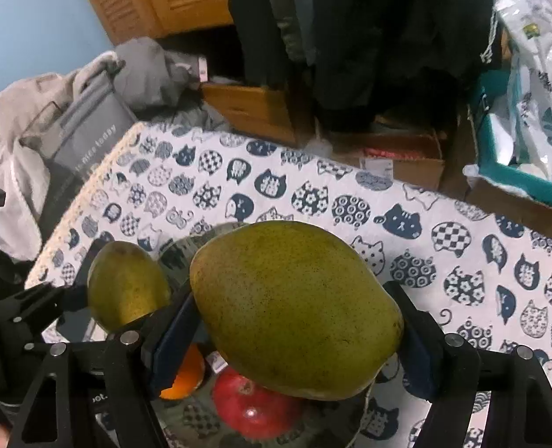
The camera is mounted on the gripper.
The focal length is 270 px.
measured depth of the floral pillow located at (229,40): no floral pillow in view
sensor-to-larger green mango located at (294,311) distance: 7.7 centimeters
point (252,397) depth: 16.0 centimeters
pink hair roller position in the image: can't see any pink hair roller
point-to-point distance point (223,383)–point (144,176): 32.7 centimeters
